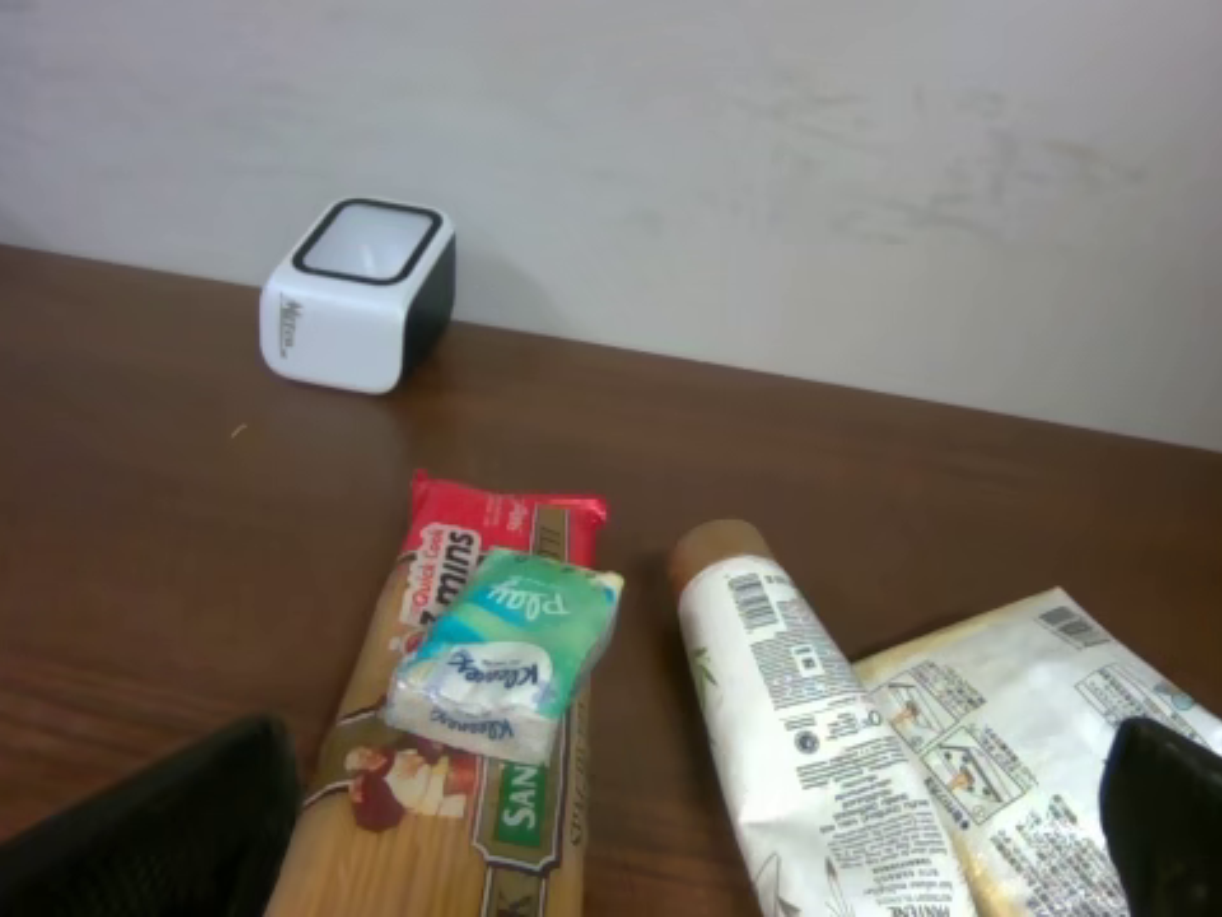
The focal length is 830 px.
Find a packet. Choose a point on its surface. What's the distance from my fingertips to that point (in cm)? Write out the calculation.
Where the fingertips would meet: at (693, 759), depth ≈ 9.5 cm
Packet: at (484, 686), depth ≈ 24.2 cm
Ahead = object depth - fingertip depth = 24.2 - 9.5 = 14.7 cm
Right of the fingertips ≈ -6.1 cm
Down from the fingertips ≈ 3.3 cm
Straight-line distance = √(ahead² + right² + down²) = √(14.7² + (-6.1)² + 3.3²) = 16.3 cm
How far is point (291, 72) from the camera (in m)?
0.57
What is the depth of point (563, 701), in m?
0.24
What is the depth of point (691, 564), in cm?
34.4
